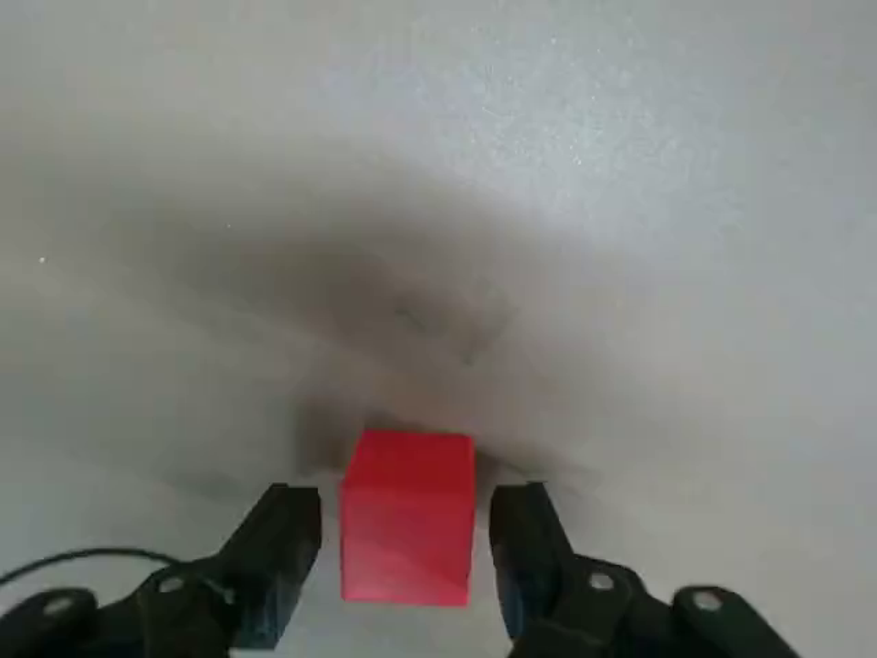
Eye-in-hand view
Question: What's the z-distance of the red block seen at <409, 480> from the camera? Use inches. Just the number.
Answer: 5.4

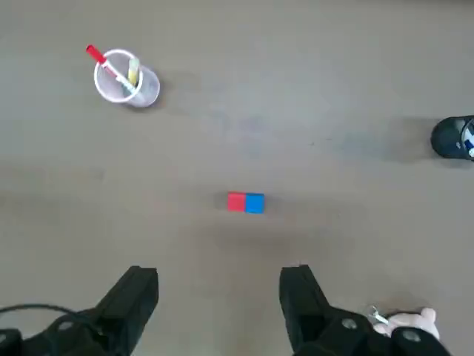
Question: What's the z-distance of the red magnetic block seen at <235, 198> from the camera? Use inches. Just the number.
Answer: 22.7

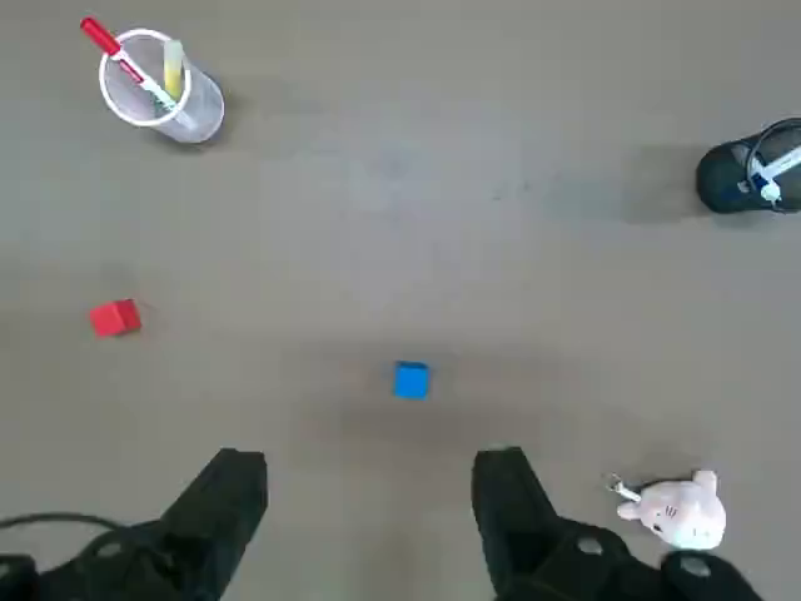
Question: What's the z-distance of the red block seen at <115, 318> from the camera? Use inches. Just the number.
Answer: 21.9

